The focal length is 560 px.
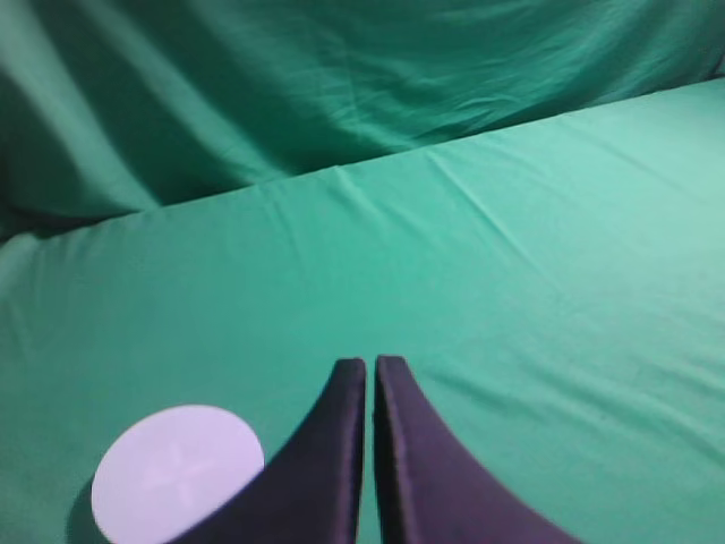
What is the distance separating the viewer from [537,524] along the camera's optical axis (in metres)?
0.06

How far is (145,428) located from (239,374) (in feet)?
0.28

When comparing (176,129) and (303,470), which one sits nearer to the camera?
(303,470)

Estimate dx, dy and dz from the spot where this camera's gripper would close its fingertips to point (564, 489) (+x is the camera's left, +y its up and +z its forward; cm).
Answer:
(-13.4, -12.8, 26.0)

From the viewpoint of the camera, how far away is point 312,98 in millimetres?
734

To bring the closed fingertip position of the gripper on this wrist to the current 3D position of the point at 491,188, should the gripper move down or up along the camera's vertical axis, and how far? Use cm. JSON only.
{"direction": "up", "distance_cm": 11.2}

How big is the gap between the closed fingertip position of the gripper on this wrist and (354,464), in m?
0.04

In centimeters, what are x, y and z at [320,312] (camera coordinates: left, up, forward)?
(4.2, -5.7, 54.1)

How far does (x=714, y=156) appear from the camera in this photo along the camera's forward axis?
702mm

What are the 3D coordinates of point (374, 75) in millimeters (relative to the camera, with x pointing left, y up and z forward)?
(-15, 237, 744)

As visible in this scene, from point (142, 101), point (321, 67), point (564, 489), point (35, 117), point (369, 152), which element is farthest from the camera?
point (369, 152)

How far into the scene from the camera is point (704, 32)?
0.85 meters

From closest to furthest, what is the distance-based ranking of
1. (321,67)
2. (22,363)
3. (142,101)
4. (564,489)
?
(564,489), (22,363), (142,101), (321,67)

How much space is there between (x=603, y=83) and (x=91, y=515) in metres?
0.84

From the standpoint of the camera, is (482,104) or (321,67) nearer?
(321,67)

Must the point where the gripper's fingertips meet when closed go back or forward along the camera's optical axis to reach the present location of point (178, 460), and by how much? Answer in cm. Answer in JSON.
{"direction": "forward", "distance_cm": 29.4}

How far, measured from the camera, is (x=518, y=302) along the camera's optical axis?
0.53m

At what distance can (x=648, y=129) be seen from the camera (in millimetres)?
771

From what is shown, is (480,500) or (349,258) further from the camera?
(349,258)

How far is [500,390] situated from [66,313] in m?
0.43

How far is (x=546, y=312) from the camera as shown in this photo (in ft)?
1.69

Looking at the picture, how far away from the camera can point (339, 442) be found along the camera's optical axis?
0.271 feet

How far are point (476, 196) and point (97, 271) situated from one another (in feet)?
1.46

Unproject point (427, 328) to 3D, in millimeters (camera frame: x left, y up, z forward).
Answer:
(-59, -68, 510)

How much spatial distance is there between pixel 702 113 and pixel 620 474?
622mm

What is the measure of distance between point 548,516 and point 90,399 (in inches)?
14.72

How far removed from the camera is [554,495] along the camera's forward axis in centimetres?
37.8
